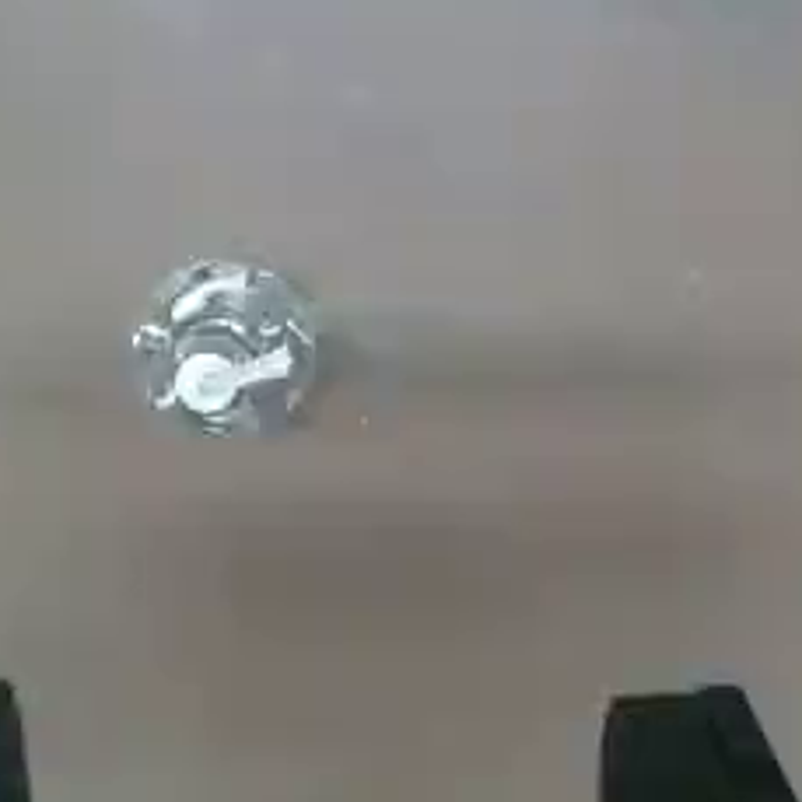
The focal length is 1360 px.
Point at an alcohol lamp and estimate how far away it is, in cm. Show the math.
Location: (225, 348)
Edge pixels: (134, 346), (316, 346)
Apparent size = 316 - 134 = 182 px
Physical size ≈ 8.1 cm
Depth = focal length * physical size / apparent size = 1360 * 8.1 / 182 = 60.5 cm
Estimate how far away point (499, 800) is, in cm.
64.1
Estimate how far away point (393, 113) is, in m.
0.593
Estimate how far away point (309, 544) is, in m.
0.620
